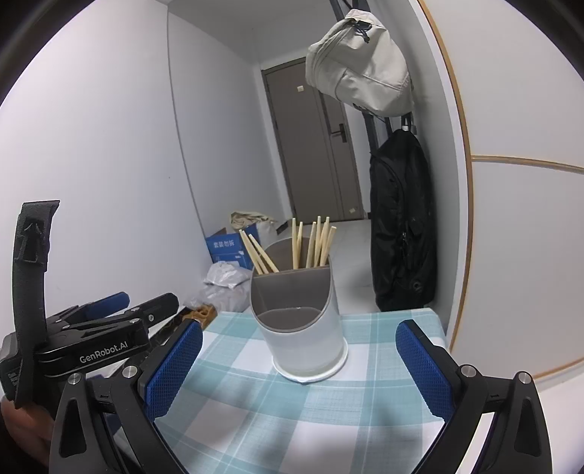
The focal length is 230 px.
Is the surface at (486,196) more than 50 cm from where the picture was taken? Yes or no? no
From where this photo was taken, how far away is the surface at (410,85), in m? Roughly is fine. about 0.32 m
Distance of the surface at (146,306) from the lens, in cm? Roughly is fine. about 14 cm
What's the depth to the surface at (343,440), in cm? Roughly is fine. about 18 cm
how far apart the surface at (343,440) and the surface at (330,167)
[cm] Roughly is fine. about 253 cm
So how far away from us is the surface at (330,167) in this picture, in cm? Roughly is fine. about 247 cm
